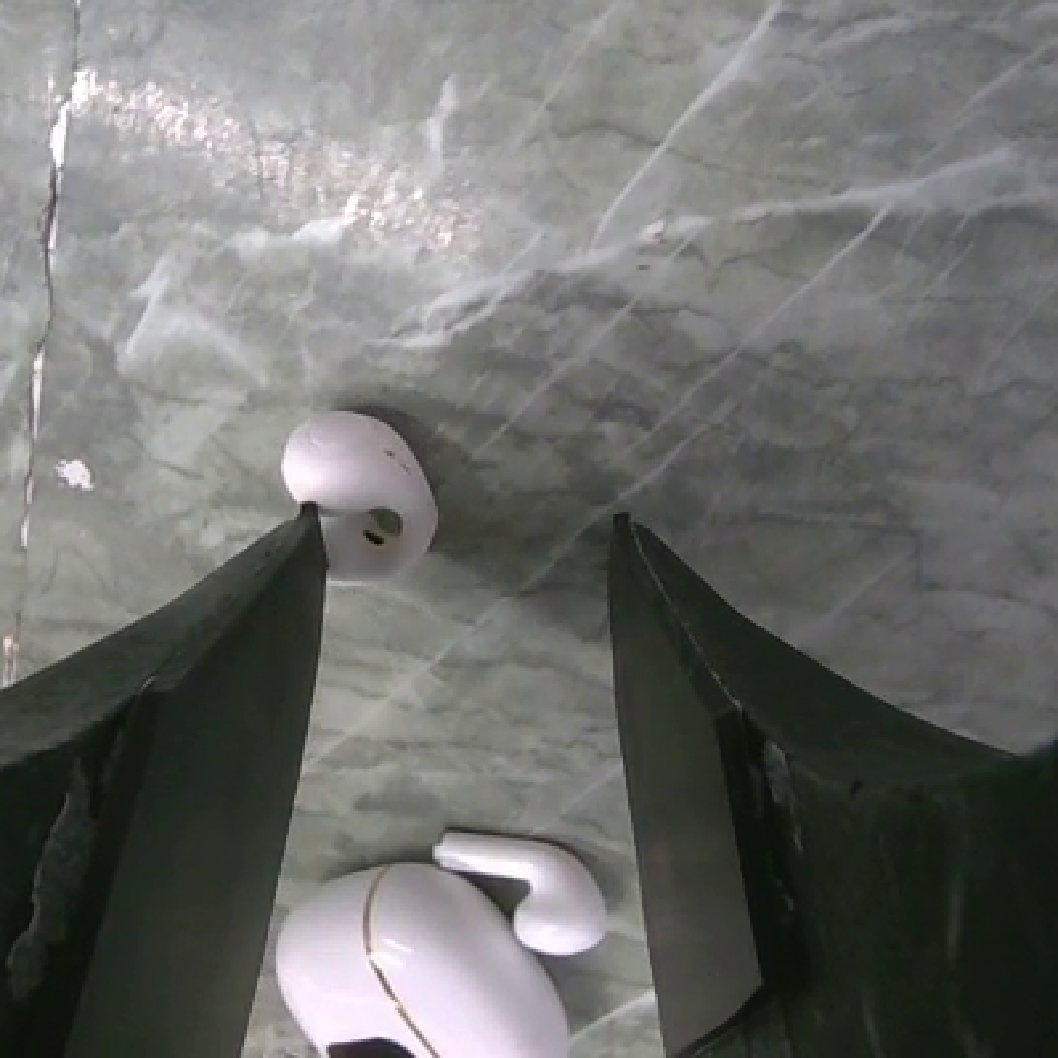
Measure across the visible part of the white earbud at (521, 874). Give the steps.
True span ≈ 2.6 cm
Edge pixels: (481, 836), (593, 944)
Span in pixels = √((593 - 481)² + (944 - 836)²) = 156 px
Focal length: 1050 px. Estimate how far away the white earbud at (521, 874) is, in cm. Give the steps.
Distance from the camera = focal length · true span / span in pixels = 1050 · 2.6 / 156 = 17.5 cm
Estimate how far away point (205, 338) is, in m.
0.16
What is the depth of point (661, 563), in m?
0.12
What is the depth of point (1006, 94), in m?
0.12
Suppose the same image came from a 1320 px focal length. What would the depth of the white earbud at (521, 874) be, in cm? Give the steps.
Distance from the camera = focal length · true span / span in pixels = 1320 · 2.6 / 156 = 22.0 cm
